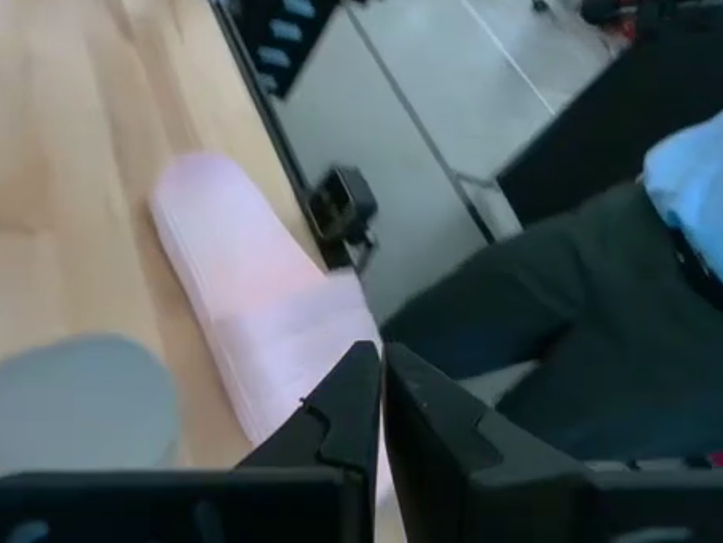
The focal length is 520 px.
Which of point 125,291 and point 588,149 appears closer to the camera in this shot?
point 125,291

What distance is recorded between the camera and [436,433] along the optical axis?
0.221ft

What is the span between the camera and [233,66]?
0.49m

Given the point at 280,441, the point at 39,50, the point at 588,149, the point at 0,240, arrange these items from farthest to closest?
the point at 588,149
the point at 39,50
the point at 0,240
the point at 280,441

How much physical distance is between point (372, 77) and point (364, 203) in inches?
85.67

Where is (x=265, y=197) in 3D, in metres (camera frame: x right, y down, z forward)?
(-0.076, -0.059, 0.407)

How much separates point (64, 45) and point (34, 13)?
0.122 ft

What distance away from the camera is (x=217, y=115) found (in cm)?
43.3

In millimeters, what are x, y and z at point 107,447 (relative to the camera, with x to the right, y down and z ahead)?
(-122, 85, 240)

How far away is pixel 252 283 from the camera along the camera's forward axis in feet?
1.06

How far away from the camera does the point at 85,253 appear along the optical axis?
0.30m

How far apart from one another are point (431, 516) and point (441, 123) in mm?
2530

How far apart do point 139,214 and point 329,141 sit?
63.38 inches

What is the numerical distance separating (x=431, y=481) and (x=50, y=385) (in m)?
0.24

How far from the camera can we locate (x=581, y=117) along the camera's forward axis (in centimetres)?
203.0

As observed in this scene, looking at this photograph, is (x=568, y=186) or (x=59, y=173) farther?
(x=568, y=186)

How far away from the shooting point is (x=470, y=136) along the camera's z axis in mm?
2548

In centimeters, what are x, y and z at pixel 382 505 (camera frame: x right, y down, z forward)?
(1.2, 14.2, 31.4)

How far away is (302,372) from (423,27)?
124.95 inches

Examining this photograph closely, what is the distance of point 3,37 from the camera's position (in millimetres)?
353

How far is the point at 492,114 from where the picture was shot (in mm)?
2879

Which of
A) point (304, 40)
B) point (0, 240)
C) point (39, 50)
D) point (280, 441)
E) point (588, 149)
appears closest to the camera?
point (280, 441)

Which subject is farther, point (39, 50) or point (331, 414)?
point (39, 50)
